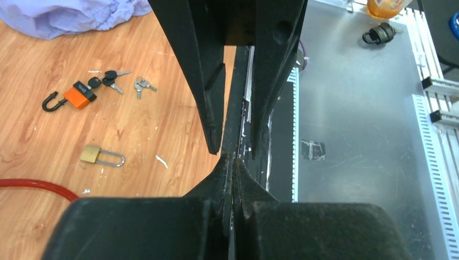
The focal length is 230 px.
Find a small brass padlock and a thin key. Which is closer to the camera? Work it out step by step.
Small brass padlock: pixel (91, 151), depth ≈ 42.4 cm
Thin key: pixel (139, 88), depth ≈ 49.8 cm
Comparison: 42.4 < 49.8
Closer: small brass padlock
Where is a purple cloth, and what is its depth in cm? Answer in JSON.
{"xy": [46, 19], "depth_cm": 47.7}
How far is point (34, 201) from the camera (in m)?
0.388
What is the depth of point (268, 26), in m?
0.098
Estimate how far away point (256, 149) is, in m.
0.145
